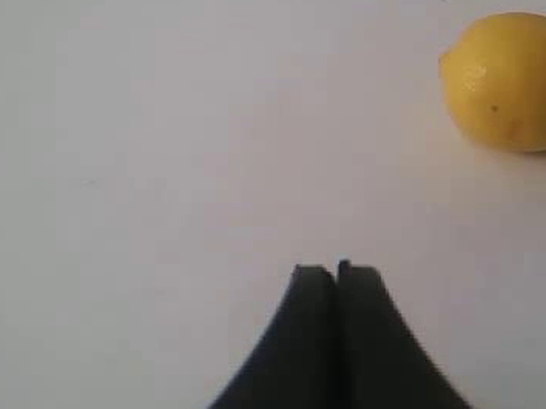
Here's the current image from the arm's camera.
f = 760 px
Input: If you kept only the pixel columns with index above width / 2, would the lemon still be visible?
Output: yes
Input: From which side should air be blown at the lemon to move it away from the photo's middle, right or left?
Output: left
